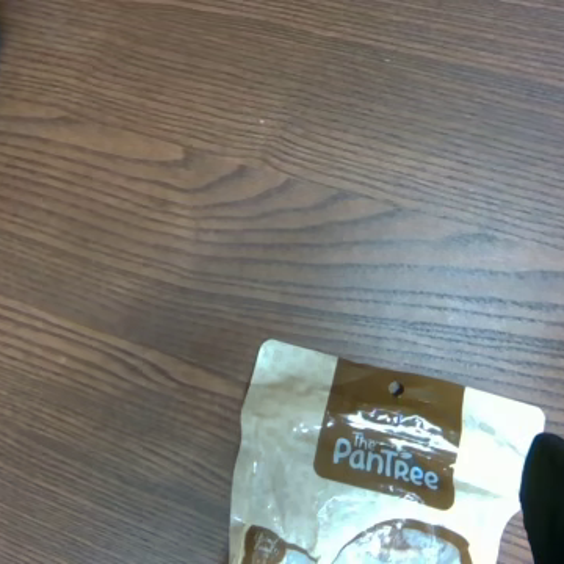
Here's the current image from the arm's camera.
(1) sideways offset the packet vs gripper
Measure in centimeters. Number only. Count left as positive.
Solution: -7.1
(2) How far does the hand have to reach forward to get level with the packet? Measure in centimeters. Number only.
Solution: 12.6
